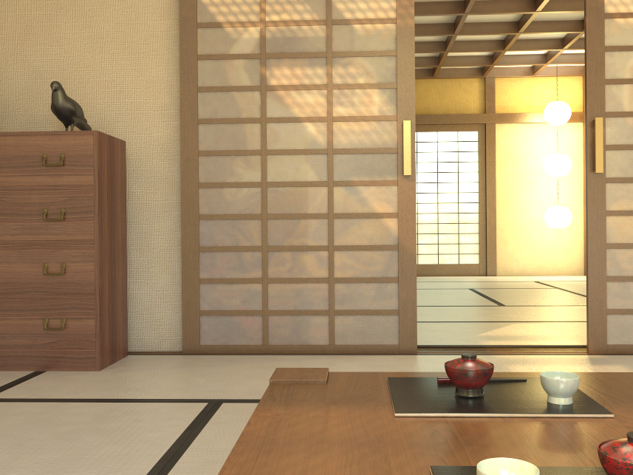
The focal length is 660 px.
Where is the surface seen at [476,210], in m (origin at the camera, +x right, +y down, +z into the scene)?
(2.35, -0.39, 9.56)

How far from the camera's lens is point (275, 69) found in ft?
12.1

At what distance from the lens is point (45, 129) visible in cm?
387

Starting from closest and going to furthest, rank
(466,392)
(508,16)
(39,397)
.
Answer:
(466,392)
(39,397)
(508,16)

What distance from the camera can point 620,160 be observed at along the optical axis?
356cm

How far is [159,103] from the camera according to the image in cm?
382

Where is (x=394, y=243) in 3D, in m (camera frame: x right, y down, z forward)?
(0.44, 0.03, 3.65)

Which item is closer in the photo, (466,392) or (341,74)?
(466,392)

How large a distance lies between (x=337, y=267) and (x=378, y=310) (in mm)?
329

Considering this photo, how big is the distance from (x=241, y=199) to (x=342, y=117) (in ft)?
2.38

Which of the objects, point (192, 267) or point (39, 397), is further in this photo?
point (192, 267)

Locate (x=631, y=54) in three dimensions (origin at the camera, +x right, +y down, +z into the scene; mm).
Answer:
(1727, -1003, 3551)

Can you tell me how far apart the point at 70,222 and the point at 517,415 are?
2.63m

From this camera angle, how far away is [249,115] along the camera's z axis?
12.1 ft

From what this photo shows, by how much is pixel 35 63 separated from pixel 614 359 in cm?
364

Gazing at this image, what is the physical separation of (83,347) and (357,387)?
7.25 feet

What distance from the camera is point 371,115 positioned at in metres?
3.65

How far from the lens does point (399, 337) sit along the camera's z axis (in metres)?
3.64

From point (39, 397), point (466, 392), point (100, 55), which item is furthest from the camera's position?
point (100, 55)

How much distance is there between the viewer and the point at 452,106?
9.55 metres

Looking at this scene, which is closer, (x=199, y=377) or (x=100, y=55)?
(x=199, y=377)

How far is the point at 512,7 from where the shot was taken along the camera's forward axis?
21.8 feet

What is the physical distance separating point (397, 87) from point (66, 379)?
89.4 inches
